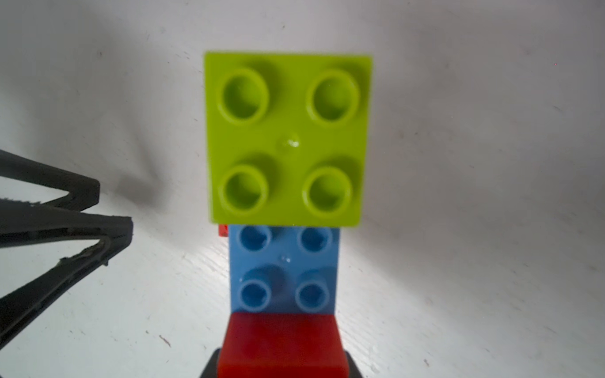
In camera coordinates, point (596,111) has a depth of 13.7 centimetres.
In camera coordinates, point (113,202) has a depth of 17.2 centimetres.
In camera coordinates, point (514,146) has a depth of 14.2 centimetres.
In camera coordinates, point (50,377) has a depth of 19.3 centimetres.
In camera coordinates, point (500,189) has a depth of 14.4 centimetres.
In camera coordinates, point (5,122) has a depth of 17.8 centimetres.
